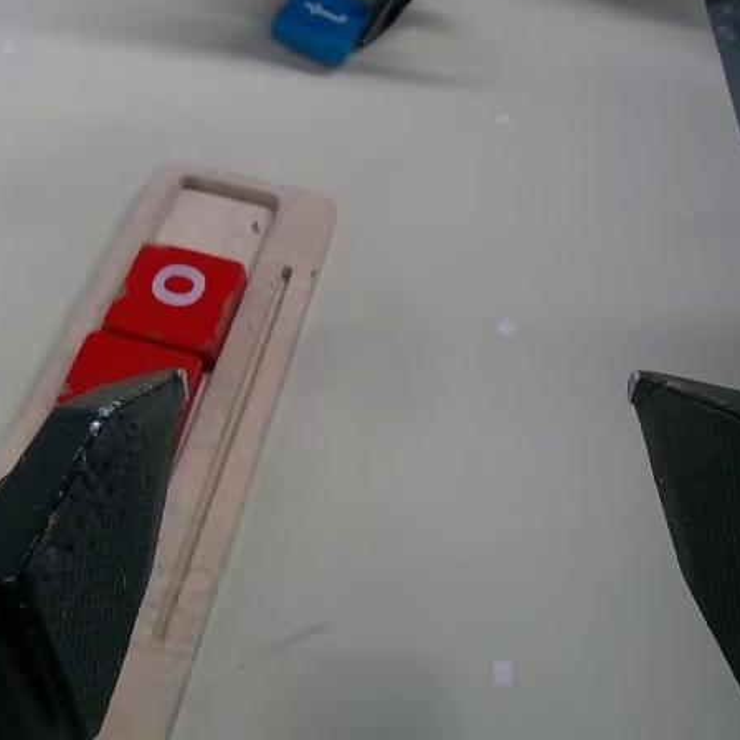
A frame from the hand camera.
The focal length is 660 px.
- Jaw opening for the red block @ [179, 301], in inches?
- 1.2 in, roughly.
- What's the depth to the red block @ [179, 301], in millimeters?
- I'd estimate 175 mm.
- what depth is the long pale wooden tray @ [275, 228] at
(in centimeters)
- 20.1 cm.
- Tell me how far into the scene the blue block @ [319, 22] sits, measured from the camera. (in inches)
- Close to 9.6 in.
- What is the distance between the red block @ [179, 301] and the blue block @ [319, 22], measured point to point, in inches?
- It comes to 5.3 in.
